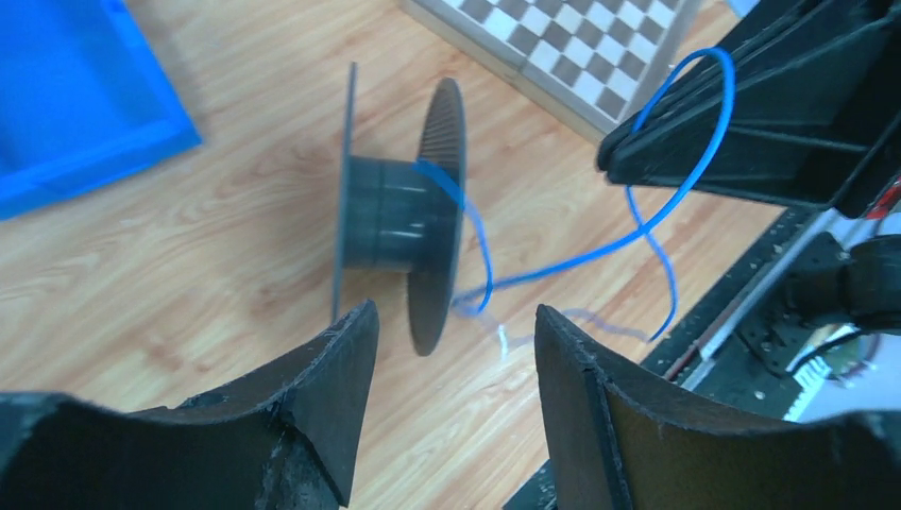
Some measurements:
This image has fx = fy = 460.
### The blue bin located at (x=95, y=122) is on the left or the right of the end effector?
Left for the blue bin located at (x=95, y=122).

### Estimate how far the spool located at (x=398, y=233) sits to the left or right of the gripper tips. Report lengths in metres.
Looks like 0.038 metres left.

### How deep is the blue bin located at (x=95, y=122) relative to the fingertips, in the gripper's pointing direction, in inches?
10.0 inches from the fingertips.

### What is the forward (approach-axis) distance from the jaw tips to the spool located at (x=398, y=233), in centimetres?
12.3 centimetres forward.

